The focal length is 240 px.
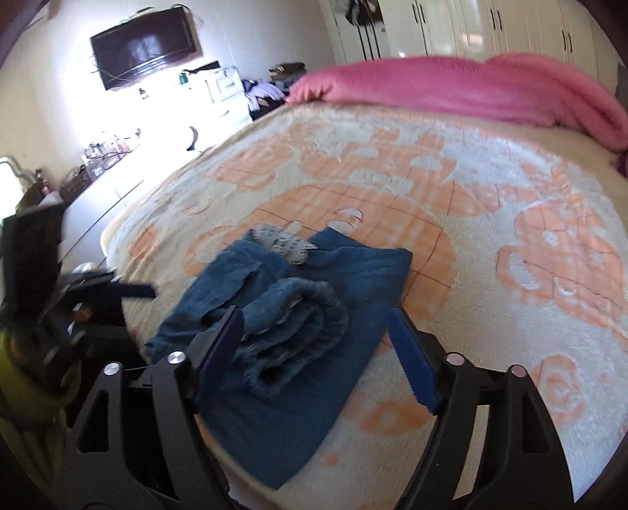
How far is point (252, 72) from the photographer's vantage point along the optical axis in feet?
5.919

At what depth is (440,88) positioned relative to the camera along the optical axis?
1.837 ft

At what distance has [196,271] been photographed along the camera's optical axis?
0.991ft

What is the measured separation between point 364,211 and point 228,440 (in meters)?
0.300

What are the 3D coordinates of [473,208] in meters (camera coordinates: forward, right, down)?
(0.268, 0.214, -0.057)

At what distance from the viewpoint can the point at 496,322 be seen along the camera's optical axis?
16.1cm

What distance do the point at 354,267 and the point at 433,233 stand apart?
0.361 ft

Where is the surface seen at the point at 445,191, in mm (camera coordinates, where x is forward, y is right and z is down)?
(304, 189, -85)

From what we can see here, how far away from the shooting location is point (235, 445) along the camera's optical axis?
0.139 metres

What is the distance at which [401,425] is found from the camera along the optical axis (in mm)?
130

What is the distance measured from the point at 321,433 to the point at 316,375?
0.157 ft

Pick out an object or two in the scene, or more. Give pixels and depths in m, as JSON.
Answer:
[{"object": "jeans", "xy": [283, 314], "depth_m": 0.165}]

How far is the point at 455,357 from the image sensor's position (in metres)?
0.069

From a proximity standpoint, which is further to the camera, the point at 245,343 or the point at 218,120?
the point at 218,120

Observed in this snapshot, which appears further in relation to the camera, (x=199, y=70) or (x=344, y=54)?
(x=344, y=54)

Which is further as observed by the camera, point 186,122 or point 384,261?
point 186,122

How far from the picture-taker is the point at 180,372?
2.51 inches

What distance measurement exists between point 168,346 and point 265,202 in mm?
269
